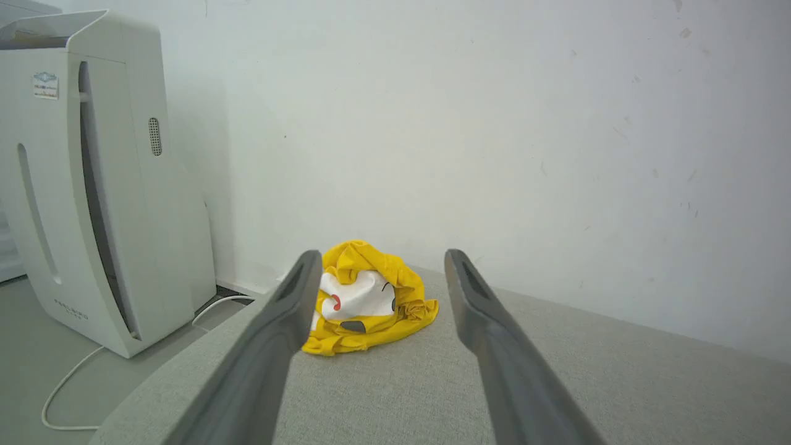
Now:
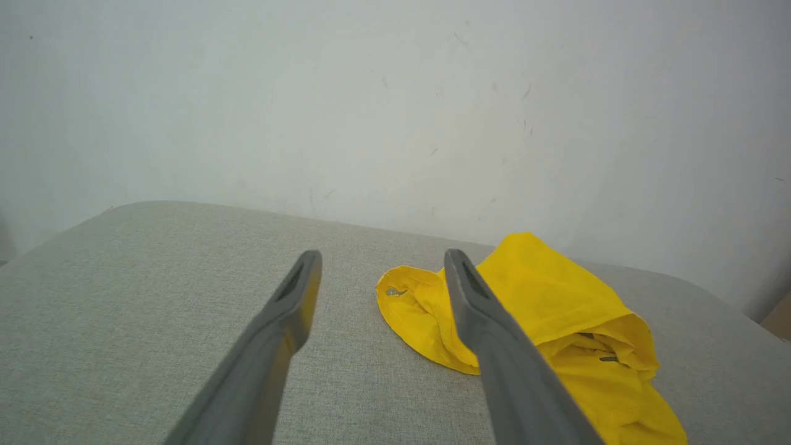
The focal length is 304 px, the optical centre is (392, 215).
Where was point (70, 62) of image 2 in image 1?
[306, 151]
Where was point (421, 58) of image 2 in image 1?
[577, 147]
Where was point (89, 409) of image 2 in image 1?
[365, 397]
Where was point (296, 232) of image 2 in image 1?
hidden
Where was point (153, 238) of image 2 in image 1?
hidden
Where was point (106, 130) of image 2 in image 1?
[320, 197]
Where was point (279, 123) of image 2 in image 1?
[445, 198]
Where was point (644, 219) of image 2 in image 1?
out of view
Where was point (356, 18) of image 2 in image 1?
[520, 118]
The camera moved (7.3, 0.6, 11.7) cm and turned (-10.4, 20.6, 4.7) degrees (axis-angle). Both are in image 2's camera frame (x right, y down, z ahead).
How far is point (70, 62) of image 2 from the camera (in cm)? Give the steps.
Match in image 1: (306, 151)
Lens distortion: too large to triangulate
Depth ~ 51.3 cm
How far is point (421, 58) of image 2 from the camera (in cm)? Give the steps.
Match in image 1: (577, 147)
Lens distortion: small
Corrected for the turn = (577, 147) rotated by (10.4, -20.6, -4.7) degrees = (448, 89)
Shift in y = 89 - 58 = 31 px
Pixels from centre = 89 - 215 = -126 px
Depth = (focal length * move down - pixels from centre * move ahead) / shift = (304 * 0.6 - (-126) * 11.7) / 31 = (182.4 - (-1474.2)) / 31 = 1656.6 / 31 = 53.4 cm
